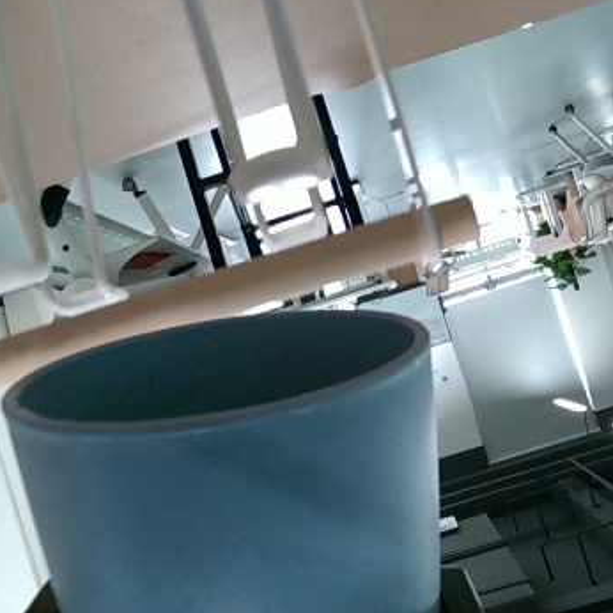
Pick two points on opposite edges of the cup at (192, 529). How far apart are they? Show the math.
True size: about 6.3 cm
Edges: (40, 533), (437, 525)
Size in pixels = sqrt((437 - 40)^2 + (533 - 525)^2) = 397 px
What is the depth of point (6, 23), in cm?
32.7
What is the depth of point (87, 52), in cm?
37.8
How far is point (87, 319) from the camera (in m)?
0.191
